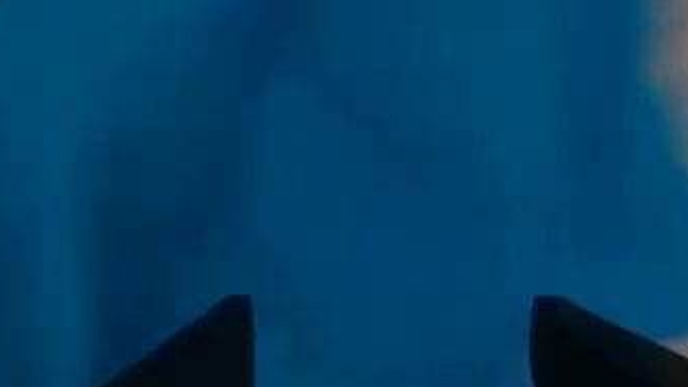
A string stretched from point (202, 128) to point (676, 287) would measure eighteen centimetres.
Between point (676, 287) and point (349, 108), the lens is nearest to point (349, 108).
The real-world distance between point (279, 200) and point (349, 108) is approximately three centimetres.
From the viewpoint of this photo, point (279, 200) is eighteen centimetres away.
